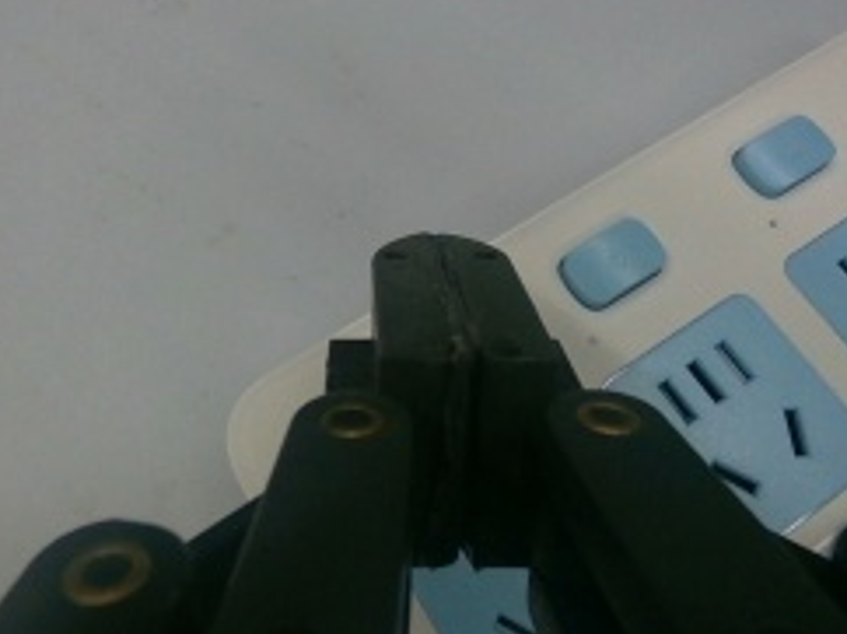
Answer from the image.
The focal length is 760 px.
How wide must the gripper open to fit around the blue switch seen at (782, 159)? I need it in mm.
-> 11mm.
